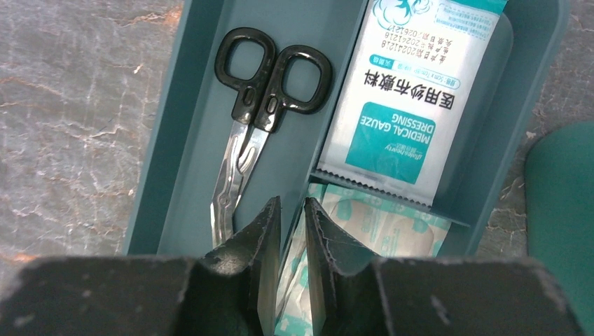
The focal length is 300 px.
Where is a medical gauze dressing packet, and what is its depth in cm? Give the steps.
Pixel: (424, 36)
Opposite edges: (350, 63), (465, 103)
Apparent span = √((465 − 350)² + (103 − 63)²) = 122 px
Real span ≈ 5.7 cm
Depth = focal length × real span ÷ apparent span = 300 × 5.7 ÷ 122 = 14.0 cm
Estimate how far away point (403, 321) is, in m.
0.030
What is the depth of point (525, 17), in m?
0.133
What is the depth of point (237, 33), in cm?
15.7
